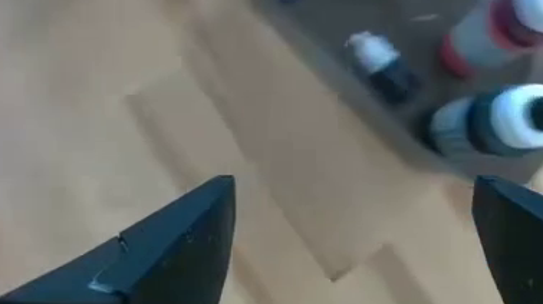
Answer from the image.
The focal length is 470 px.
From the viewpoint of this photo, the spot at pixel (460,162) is 9.6 inches away.
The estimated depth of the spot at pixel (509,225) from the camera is 3.5 inches.
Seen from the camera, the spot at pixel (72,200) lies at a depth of 10.8 inches.
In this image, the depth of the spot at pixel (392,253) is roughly 11.1 inches.
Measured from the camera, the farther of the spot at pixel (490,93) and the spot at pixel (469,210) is the spot at pixel (469,210).
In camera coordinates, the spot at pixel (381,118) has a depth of 10.0 inches.
